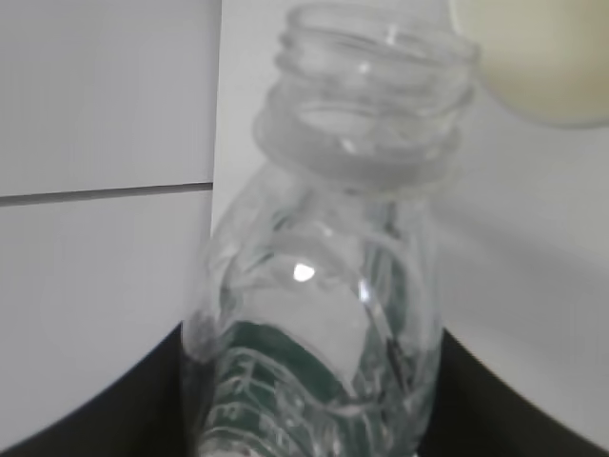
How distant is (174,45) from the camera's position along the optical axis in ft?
1.417

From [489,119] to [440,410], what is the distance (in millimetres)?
192

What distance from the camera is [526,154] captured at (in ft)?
0.773

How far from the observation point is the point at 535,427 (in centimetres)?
7.4

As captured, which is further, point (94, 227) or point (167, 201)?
point (167, 201)

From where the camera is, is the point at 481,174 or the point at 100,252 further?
the point at 100,252

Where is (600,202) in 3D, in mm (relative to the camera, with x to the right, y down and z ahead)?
(133, -5, 212)

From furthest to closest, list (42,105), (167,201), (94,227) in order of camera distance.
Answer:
(167,201) → (94,227) → (42,105)

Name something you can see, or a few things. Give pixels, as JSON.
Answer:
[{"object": "clear ribbed bottle", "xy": [334, 285]}]

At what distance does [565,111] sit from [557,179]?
3.2 centimetres

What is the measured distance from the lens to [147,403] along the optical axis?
7.8 centimetres

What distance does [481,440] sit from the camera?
0.243ft

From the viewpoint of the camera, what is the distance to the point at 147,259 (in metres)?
0.463

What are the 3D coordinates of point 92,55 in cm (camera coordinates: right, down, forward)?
(-17.3, -12.8, 38.5)

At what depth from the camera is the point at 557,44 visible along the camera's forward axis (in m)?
0.221

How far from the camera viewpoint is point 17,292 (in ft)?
1.275

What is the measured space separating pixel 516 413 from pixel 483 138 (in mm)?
198

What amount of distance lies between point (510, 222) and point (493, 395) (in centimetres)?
17.9
